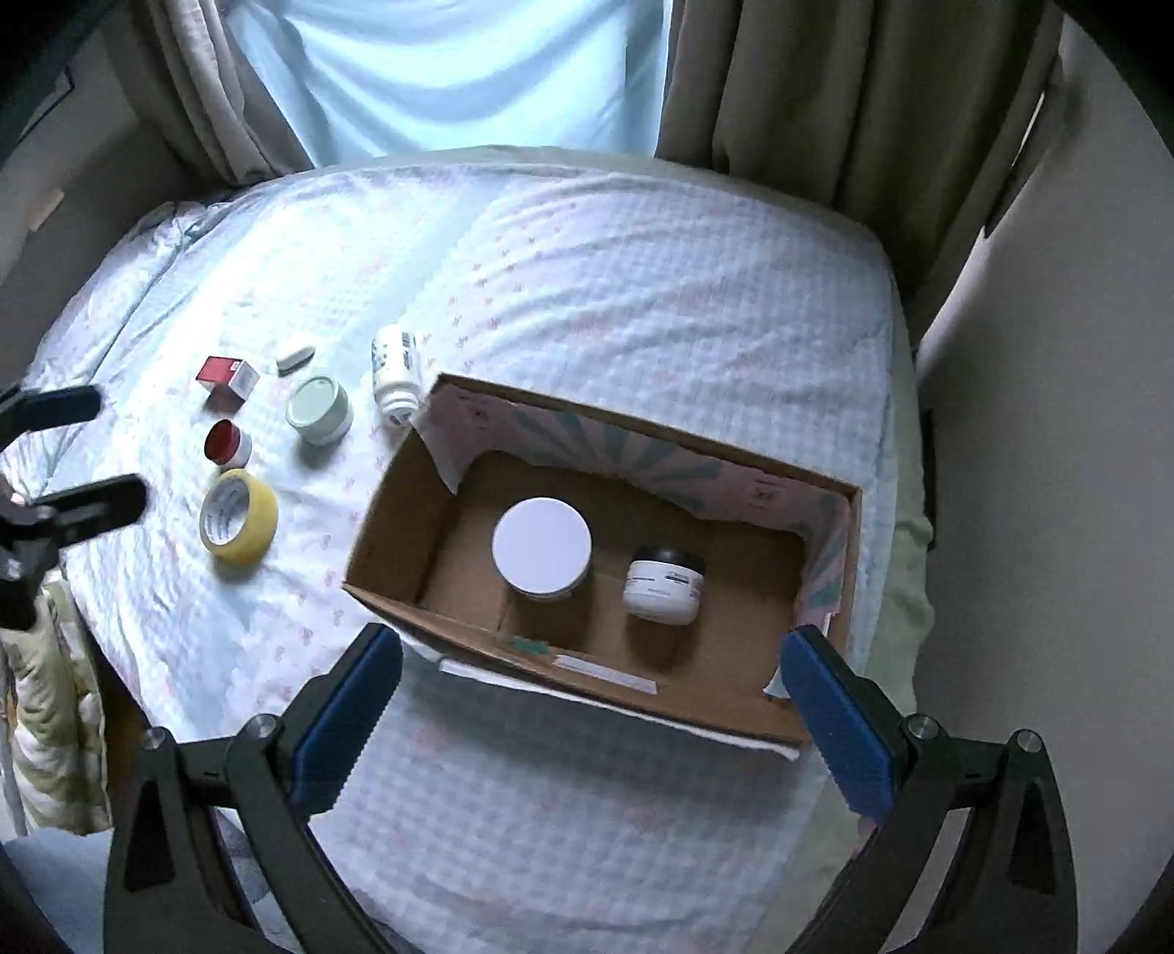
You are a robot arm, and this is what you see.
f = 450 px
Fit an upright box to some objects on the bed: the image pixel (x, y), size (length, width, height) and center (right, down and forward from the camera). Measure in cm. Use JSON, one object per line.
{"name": "small white object", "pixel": [319, 409], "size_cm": [6.8, 6.3, 3.0], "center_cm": [-27.6, -7.2, 40.5]}

